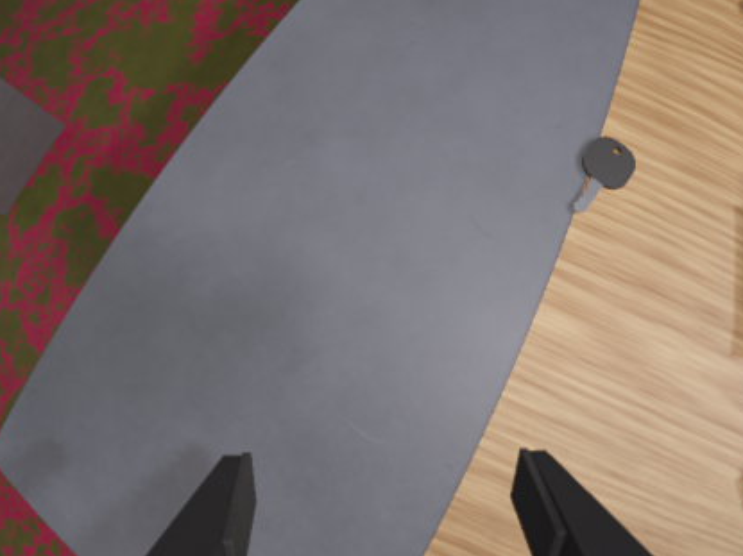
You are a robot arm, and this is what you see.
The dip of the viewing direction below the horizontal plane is 75 deg.
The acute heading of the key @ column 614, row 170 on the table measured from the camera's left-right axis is 51 deg.
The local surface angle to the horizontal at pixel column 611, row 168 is 0 deg.
